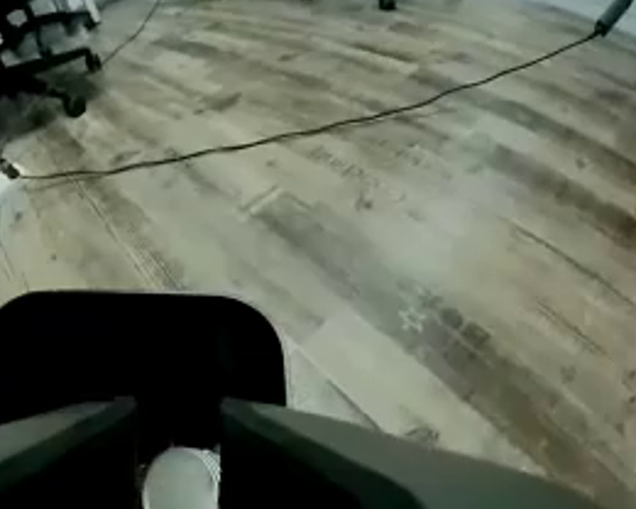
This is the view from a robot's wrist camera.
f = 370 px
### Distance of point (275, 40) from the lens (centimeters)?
The camera is 115.0 centimeters from point (275, 40).

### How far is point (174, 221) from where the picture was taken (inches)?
That's 24.5 inches.

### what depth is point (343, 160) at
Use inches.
Close to 28.9 inches.

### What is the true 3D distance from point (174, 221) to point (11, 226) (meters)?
Around 0.392 meters, point to point.

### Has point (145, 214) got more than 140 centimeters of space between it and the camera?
No

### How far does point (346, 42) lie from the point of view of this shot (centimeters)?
Looks like 110.9 centimeters.

